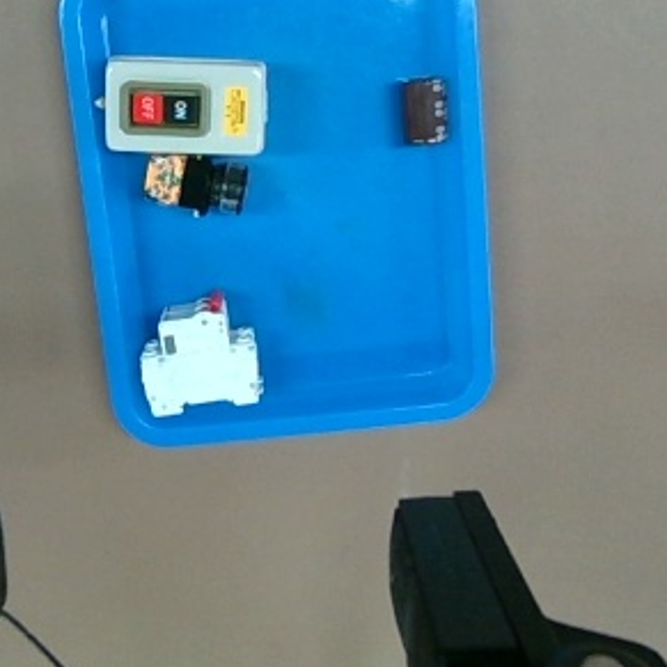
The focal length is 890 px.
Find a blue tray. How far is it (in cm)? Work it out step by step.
Position in the image: (356, 264)
Opposite edges: (85, 207), (481, 168)
Span in the image = √((481 - 85)² + (207 - 168)²) = 398 px
Physical span ≈ 25.9 cm
Distance from the camera = focal length × physical span / span in the image = 890 × 25.9 / 398 = 57.9 cm
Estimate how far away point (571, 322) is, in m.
0.63
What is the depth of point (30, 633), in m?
0.68
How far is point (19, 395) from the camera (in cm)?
63.8
